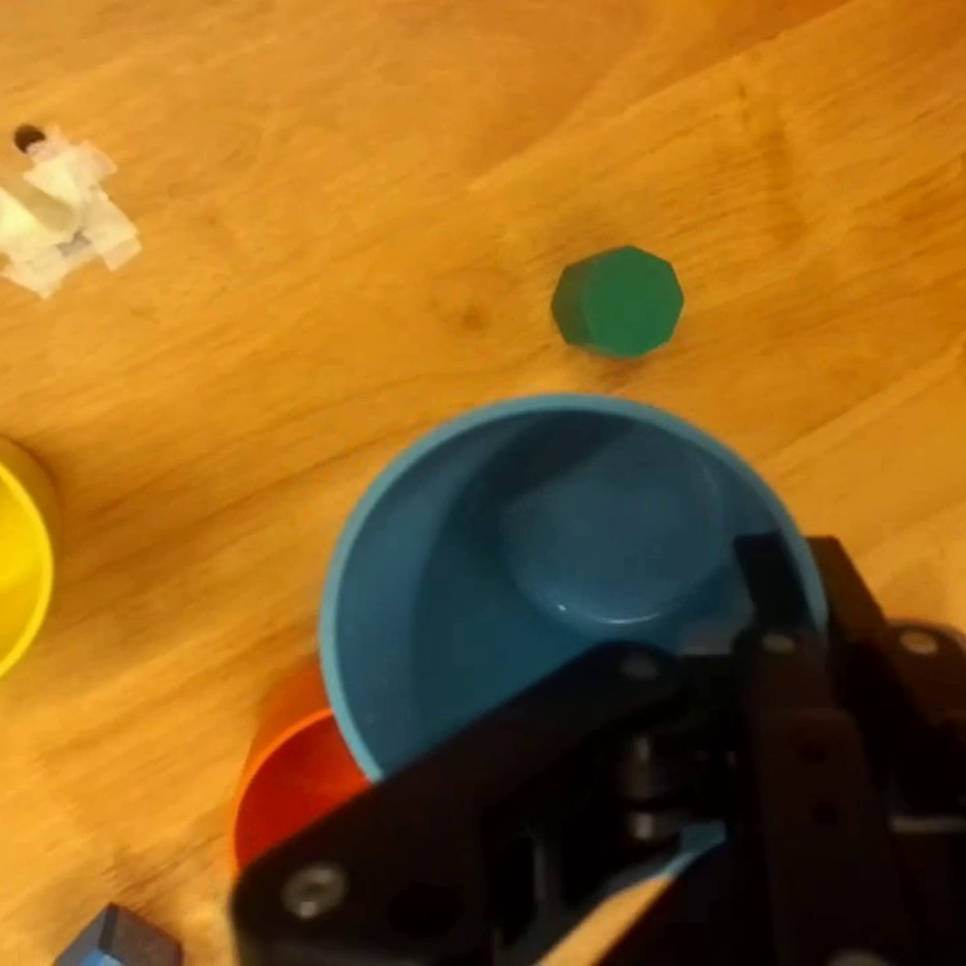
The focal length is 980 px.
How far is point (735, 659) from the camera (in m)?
0.126
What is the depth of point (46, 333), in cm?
32.1
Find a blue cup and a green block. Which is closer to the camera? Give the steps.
Blue cup: at (540, 531), depth: about 23.2 cm
Green block: at (617, 306), depth: about 34.5 cm
Compare the depths: 23.2 < 34.5
Closer to the camera: blue cup
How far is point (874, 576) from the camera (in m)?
0.445
